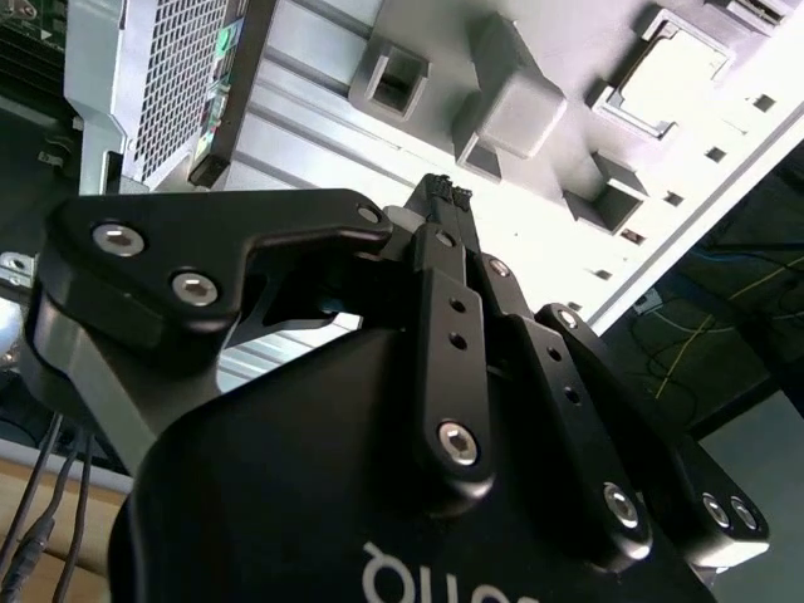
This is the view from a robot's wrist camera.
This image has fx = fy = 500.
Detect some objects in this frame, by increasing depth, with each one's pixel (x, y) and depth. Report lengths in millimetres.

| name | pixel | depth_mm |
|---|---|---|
| gray plastic block | [516, 107] | 195 |
| perforated metal panel | [182, 47] | 221 |
| white square component | [677, 73] | 296 |
| gray plastic block | [396, 84] | 313 |
| gray plastic block | [622, 194] | 346 |

